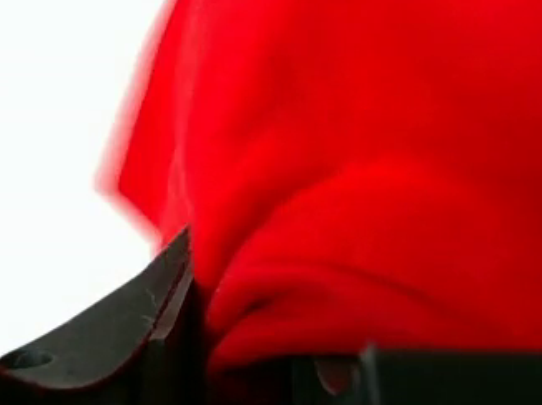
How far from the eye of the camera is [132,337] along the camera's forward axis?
0.084 meters

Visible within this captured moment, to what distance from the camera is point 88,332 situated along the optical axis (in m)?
0.086

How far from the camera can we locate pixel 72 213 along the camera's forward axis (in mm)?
344

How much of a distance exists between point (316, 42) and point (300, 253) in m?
0.068

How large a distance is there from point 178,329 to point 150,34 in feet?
0.766

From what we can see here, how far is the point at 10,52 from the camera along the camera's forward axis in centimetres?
36.3

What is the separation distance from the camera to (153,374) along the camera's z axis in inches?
2.96

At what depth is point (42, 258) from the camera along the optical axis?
36.2cm

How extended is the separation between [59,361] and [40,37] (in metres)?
0.311

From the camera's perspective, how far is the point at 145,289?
10.3 cm

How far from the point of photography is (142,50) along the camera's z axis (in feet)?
1.004

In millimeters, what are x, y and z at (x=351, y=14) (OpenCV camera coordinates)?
(21, -49, 166)

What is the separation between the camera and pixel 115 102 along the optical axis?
31.9 centimetres

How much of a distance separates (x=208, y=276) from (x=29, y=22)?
28.8 centimetres

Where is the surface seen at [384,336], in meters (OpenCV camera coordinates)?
(0.015, 0.017, 0.085)

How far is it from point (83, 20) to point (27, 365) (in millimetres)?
287

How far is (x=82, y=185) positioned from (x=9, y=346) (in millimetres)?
120

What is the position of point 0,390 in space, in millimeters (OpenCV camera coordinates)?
(-17, 12, 41)
